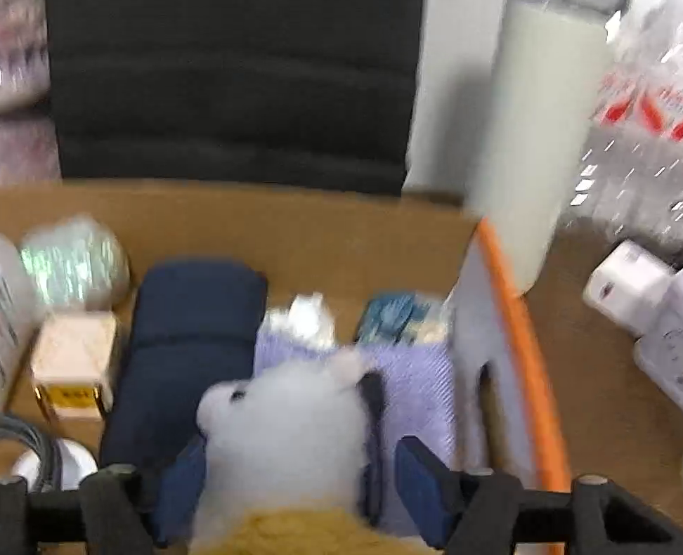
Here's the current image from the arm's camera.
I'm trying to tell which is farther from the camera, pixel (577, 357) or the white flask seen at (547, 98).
Of the pair pixel (577, 357) and the white flask seen at (547, 98), the one farther out is pixel (577, 357).

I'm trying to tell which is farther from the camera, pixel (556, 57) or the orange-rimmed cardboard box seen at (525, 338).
Of the pair pixel (556, 57) and the orange-rimmed cardboard box seen at (525, 338), the one farther out is pixel (556, 57).

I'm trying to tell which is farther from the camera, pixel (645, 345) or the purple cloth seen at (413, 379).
Of the pair pixel (645, 345) and the purple cloth seen at (413, 379), the one farther out is pixel (645, 345).

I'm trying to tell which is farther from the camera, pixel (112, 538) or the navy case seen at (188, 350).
Of the pair pixel (112, 538) and the navy case seen at (188, 350), the one farther out is the navy case seen at (188, 350).

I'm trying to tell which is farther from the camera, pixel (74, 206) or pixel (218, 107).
Of the pair pixel (74, 206) and pixel (218, 107), the one farther out is pixel (218, 107).

